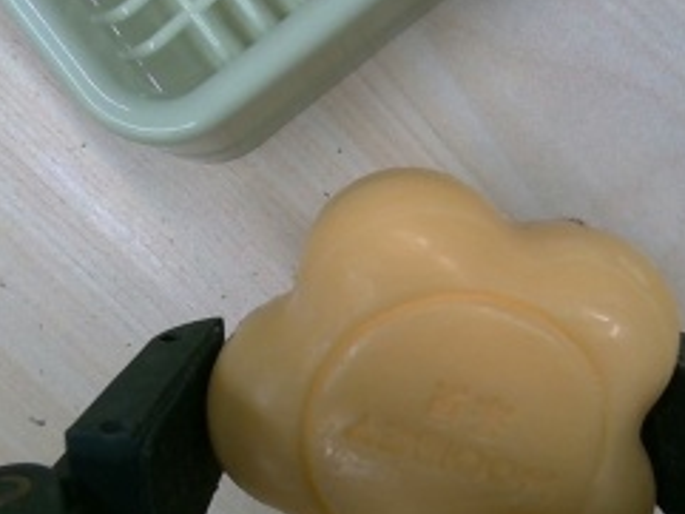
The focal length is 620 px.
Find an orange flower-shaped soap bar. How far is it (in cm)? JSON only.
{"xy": [439, 384], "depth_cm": 7.1}
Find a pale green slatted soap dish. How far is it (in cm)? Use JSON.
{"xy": [191, 61], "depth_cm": 13.3}
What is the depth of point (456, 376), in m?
0.071
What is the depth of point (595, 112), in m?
0.142
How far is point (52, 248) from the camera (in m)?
0.155
